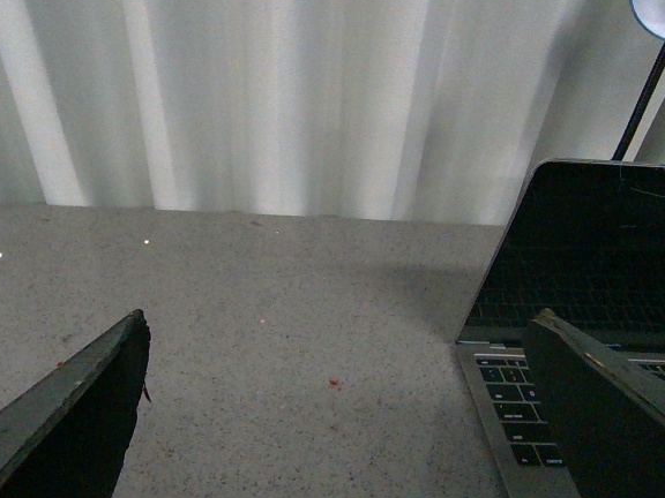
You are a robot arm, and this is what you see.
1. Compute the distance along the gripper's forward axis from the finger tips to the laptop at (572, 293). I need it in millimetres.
Approximately 236 mm.
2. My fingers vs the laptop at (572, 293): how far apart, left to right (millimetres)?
230 mm right.
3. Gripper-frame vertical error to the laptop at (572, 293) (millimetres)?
174 mm down.
